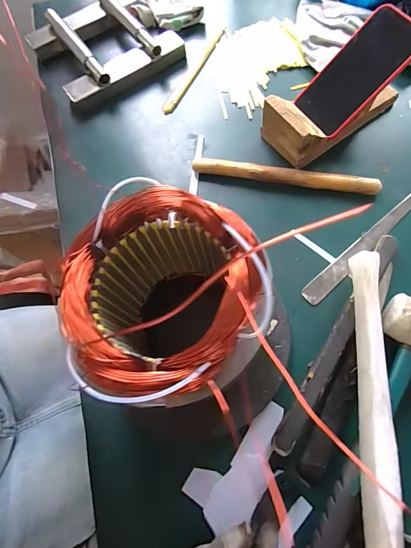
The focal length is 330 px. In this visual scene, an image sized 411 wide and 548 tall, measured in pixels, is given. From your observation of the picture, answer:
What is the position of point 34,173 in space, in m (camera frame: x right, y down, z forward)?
(-0.545, -0.336, 1.087)

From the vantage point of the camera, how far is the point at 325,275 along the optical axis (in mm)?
387

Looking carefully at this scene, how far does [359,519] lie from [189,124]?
0.493 metres

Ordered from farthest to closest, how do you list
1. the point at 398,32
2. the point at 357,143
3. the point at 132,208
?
the point at 357,143
the point at 398,32
the point at 132,208

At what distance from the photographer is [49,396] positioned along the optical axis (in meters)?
0.516

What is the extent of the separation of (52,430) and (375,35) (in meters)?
0.669

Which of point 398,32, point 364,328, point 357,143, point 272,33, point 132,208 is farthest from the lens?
point 272,33

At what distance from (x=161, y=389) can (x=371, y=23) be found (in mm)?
482

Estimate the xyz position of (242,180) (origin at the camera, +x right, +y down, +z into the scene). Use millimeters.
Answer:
(52, -130, 431)

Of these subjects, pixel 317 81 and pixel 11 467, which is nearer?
pixel 317 81

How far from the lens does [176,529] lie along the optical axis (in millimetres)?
367

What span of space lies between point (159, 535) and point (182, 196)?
1.125 feet

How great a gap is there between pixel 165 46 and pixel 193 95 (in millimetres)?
91

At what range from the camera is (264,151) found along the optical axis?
0.466m

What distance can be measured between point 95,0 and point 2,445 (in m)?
0.677

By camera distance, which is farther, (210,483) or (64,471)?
(64,471)

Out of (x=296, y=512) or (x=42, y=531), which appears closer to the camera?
(x=296, y=512)

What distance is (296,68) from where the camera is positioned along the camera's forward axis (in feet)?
1.611

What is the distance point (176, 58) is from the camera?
1.648 ft

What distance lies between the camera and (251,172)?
423 mm

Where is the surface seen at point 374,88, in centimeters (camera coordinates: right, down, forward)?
(21.4, -23.8, 37.7)

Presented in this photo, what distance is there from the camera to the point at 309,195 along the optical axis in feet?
1.390

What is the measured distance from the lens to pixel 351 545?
1.006 ft
